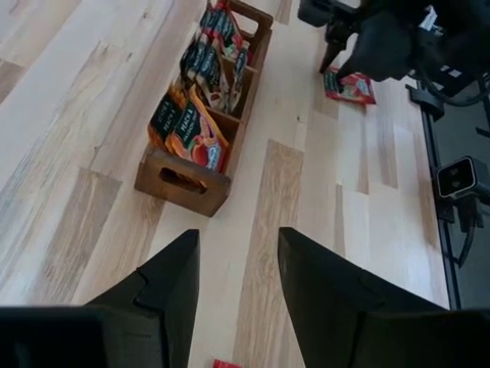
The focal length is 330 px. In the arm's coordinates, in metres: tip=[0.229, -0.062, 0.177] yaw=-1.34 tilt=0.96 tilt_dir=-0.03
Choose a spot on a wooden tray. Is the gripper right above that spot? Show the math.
Wooden tray: at (160, 183)
Where the gripper would land: (145, 330)
Gap right in the image ~ -0.005 m (measured parallel to the ground, though from here the point appears right of the landing spot)
Gap up in the image ~ 0.112 m
Image right, in the arm's axes = (cos(yaw), sin(yaw)) = (cos(-1.34), sin(-1.34)) = (0.229, -0.973)
Image up, in the arm's axes = (-sin(yaw), cos(yaw)) = (0.973, 0.229)
Move = gap right * image right + gap up * image up = -0.005 * (0.229, -0.973) + 0.112 * (0.973, 0.229) = (0.108, 0.031) m
Goal = tip + move = (0.229, -0.062) + (0.108, 0.031) = (0.337, -0.031) m
Length of the move = sqrt(0.108**2 + 0.031**2) = 0.112 m
Lined up (within 0.02 m)? 0.112 >= 0.02, so no
